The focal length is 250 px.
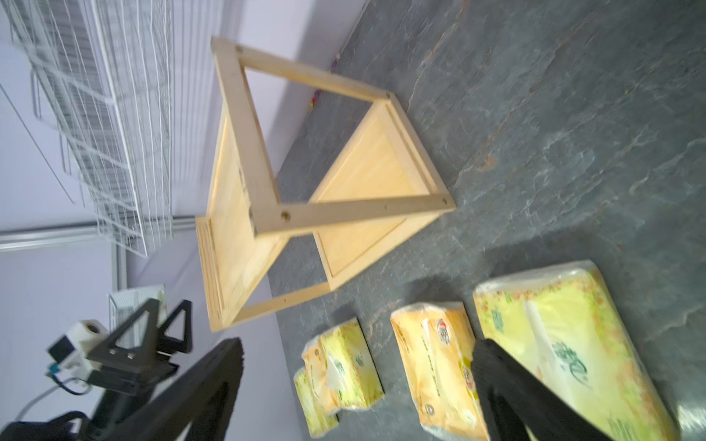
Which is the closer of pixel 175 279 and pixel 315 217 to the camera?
pixel 315 217

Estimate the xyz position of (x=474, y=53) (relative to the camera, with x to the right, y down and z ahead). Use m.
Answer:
(0.129, -0.160, 0.263)

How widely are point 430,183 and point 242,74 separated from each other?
21.6 centimetres

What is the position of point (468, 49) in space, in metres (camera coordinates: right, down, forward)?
(0.124, -0.168, 0.267)

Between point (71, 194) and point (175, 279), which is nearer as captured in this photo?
point (71, 194)

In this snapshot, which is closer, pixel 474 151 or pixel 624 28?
pixel 624 28

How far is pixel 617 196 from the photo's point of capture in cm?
19.1

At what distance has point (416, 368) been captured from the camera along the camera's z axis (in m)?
0.309

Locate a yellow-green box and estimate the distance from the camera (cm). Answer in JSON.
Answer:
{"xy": [565, 327], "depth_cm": 18.7}

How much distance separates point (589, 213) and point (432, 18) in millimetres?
257

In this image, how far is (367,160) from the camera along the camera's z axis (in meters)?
0.378

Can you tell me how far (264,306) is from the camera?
16.22 inches

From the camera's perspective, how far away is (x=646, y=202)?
18.0 centimetres

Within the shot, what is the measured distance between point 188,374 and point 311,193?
48.7 centimetres

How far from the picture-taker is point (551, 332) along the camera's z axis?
0.636 ft

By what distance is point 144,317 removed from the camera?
33.5 centimetres

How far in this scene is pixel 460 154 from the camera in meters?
0.284

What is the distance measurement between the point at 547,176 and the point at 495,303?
4.56 inches

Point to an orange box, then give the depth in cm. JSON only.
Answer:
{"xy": [434, 366], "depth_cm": 28.7}
